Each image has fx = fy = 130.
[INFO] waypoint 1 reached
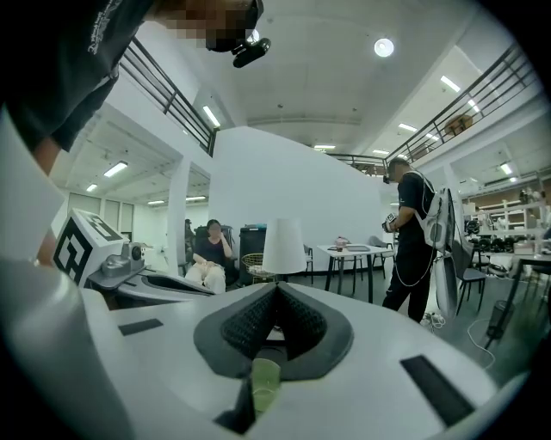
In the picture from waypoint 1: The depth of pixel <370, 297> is 113 cm.
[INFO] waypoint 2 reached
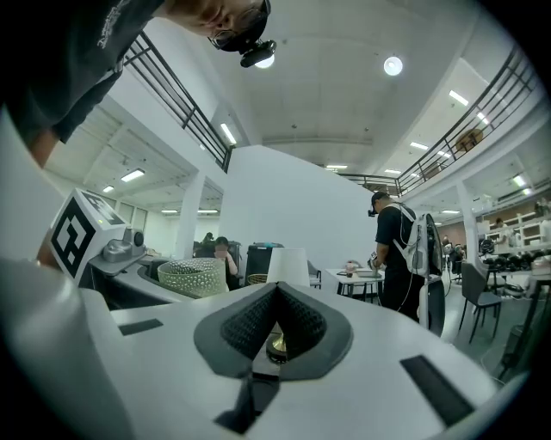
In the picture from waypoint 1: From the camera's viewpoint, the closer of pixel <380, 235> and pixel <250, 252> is pixel <250, 252>.
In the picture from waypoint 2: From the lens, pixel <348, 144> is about 523 cm away.
